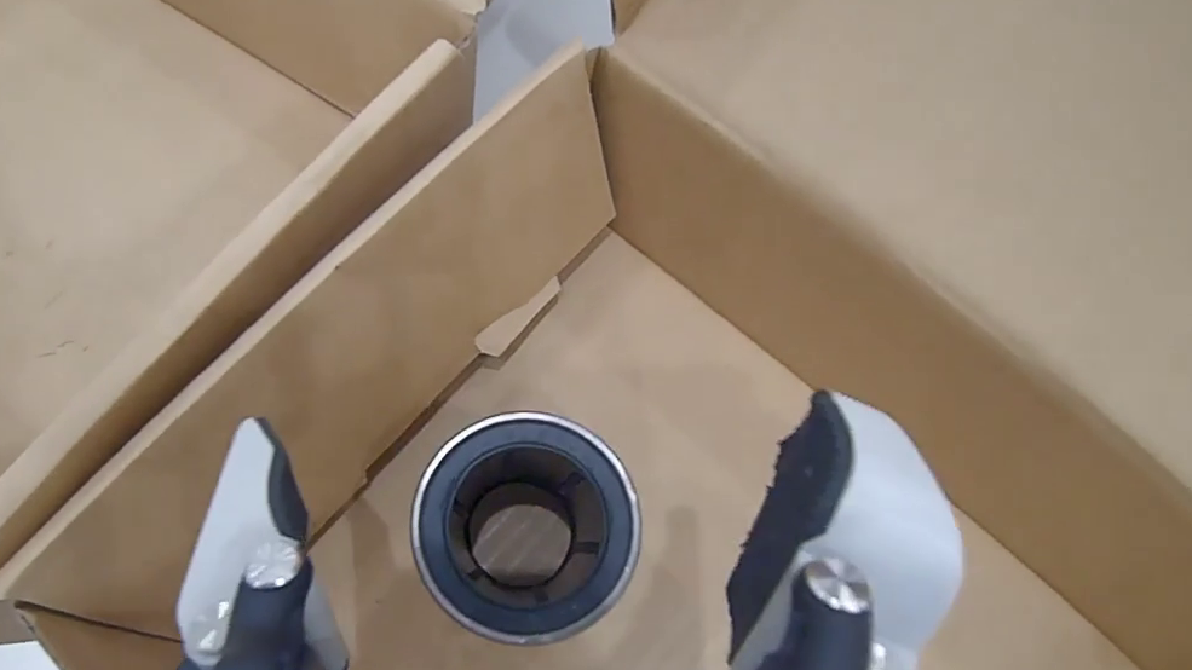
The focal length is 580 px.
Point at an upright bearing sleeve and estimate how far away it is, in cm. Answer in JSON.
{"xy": [525, 621], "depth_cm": 11.9}
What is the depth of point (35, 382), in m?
0.20
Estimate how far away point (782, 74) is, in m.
0.14
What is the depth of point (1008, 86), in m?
0.12
